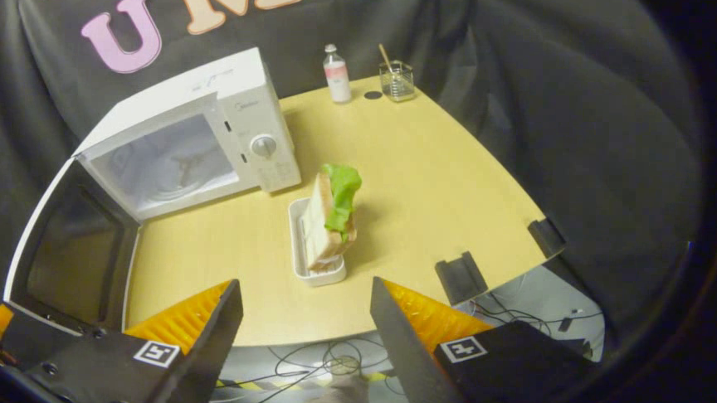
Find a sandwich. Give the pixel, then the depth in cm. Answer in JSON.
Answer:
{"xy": [327, 218], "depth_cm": 33.7}

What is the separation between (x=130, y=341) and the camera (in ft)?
0.181

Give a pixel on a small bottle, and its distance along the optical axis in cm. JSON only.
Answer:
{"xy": [338, 74], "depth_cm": 62.2}

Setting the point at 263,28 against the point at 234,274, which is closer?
the point at 234,274

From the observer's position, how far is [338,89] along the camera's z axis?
0.658 m

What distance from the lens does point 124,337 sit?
55 millimetres

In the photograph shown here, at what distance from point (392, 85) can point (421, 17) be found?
1.064 ft

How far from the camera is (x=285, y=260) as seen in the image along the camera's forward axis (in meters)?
0.419

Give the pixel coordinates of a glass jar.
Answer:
[397,80]

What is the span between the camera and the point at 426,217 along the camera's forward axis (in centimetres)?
45.1

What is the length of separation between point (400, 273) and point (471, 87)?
2.819 feet

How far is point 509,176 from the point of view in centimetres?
48.3

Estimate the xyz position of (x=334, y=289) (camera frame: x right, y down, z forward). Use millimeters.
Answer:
(-30, 152, 381)

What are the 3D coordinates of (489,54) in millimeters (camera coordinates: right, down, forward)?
(502, -555, 718)

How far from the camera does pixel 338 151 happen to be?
0.579 m

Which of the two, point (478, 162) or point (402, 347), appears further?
point (478, 162)

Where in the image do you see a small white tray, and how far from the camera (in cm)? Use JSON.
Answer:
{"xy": [299, 260], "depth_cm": 38.1}

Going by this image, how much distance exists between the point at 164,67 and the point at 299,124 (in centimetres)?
48.0

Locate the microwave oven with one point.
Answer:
(204, 127)

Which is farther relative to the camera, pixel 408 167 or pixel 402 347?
pixel 408 167

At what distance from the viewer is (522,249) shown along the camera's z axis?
384 mm

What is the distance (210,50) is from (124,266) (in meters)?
0.687
